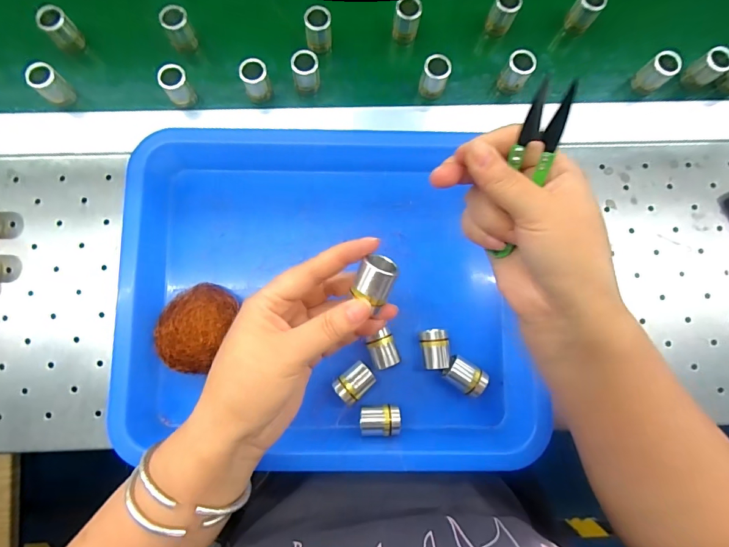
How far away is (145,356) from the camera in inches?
11.50

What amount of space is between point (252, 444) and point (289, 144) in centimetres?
24.1

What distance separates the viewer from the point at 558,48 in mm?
400

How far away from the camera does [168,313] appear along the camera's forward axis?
0.947 ft

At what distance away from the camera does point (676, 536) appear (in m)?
0.226

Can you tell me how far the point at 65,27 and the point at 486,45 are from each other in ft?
1.277

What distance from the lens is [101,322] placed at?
310 millimetres

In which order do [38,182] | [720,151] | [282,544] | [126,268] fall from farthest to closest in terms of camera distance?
1. [720,151]
2. [38,182]
3. [126,268]
4. [282,544]

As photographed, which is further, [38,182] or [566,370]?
[38,182]

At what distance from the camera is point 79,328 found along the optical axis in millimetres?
308

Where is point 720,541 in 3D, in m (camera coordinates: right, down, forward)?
(0.195, 0.148, 0.218)

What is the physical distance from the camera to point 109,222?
1.055 feet

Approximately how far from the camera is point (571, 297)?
0.206 metres

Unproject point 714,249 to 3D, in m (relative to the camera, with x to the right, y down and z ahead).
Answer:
(0.304, -0.020, 0.346)

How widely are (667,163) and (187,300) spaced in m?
0.431

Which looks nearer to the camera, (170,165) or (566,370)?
(566,370)

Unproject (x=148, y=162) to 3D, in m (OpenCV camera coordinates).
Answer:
(-0.170, -0.088, 0.298)

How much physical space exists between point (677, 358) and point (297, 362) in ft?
1.070

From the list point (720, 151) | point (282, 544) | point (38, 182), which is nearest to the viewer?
point (282, 544)

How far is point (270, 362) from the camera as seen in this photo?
7.73 inches

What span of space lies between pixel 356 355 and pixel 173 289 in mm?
159

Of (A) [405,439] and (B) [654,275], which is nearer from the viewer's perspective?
(A) [405,439]

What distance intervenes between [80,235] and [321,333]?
0.817ft
